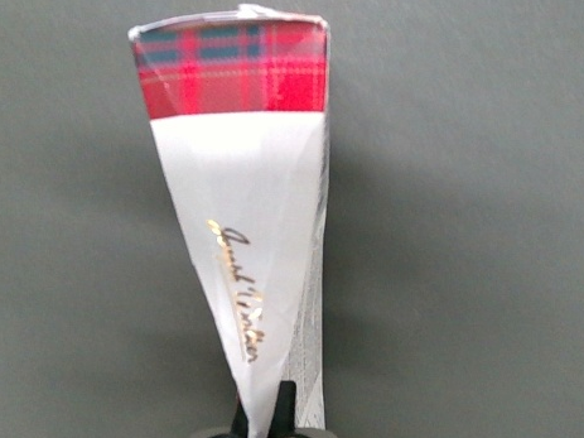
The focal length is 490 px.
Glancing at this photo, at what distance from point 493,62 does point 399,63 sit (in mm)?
38

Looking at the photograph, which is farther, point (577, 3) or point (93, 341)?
point (93, 341)

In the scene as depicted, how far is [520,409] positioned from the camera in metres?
0.23

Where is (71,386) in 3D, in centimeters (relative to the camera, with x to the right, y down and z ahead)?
(-11.3, 8.6, 24.7)

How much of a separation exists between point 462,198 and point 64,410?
22.4 cm

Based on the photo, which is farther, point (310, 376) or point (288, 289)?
point (310, 376)

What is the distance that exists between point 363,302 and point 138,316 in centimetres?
10.9

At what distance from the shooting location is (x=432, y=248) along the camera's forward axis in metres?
0.22

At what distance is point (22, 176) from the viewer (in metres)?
0.22

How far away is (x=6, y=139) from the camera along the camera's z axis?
21.9cm

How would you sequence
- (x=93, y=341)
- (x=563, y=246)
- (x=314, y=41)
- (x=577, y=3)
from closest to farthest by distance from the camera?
(x=314, y=41) → (x=577, y=3) → (x=563, y=246) → (x=93, y=341)

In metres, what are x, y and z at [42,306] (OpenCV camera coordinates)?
(-0.121, 0.043, 0.237)

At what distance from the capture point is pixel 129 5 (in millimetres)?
204

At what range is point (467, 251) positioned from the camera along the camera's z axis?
0.716ft

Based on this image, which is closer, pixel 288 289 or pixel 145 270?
pixel 288 289

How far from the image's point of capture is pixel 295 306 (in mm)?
120

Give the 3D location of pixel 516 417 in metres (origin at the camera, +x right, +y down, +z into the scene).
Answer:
(0.112, 0.099, 0.236)

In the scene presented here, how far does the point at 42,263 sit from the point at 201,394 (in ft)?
0.33

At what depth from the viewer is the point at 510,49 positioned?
0.652 feet

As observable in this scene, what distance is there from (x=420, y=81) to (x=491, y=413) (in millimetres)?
164

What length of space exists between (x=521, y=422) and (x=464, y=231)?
0.10 meters

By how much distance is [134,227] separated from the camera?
0.739ft

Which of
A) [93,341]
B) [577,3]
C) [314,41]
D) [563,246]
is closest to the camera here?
[314,41]
